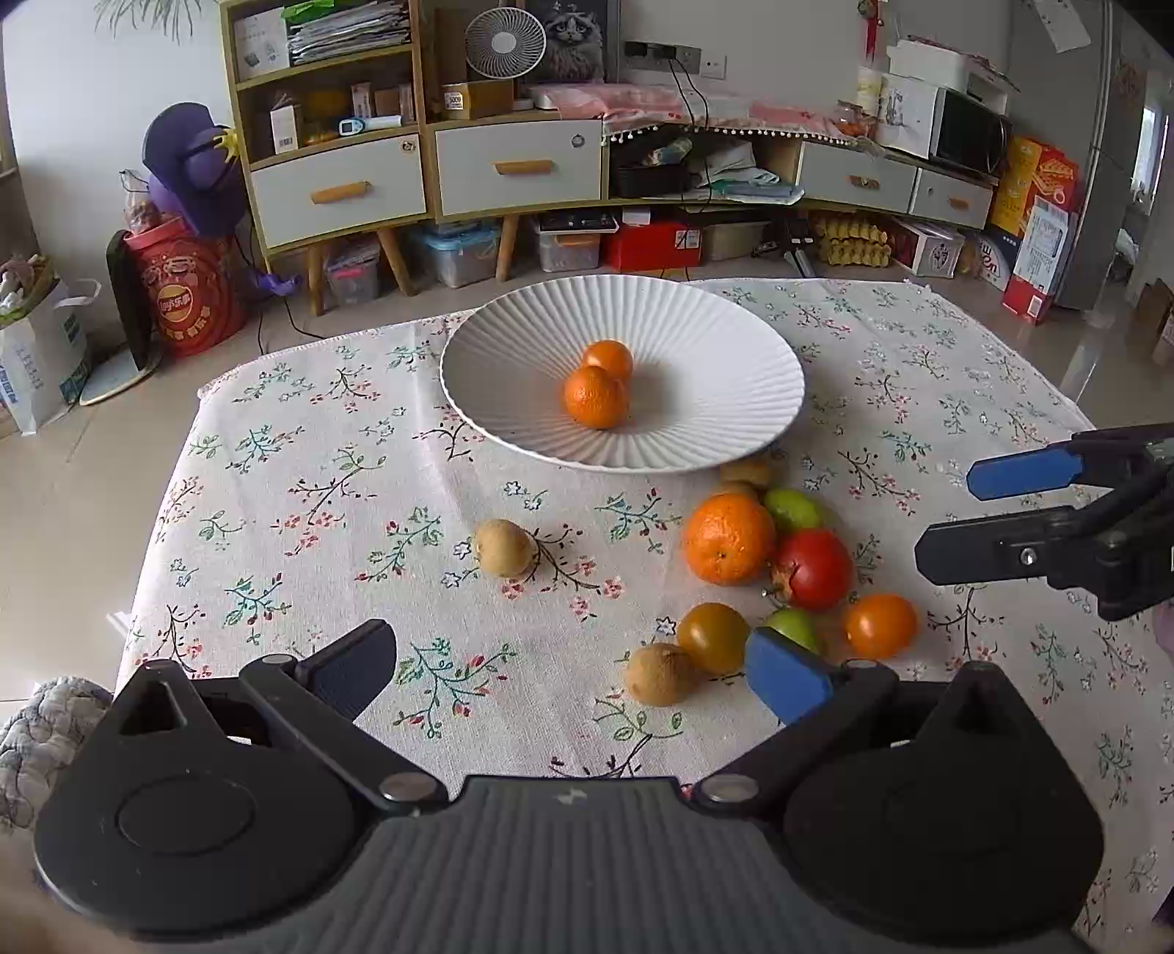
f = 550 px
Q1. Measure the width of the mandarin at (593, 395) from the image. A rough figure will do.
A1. 35mm

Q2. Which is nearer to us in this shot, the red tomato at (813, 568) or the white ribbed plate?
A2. The red tomato

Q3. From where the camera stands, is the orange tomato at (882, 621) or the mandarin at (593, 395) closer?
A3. The orange tomato

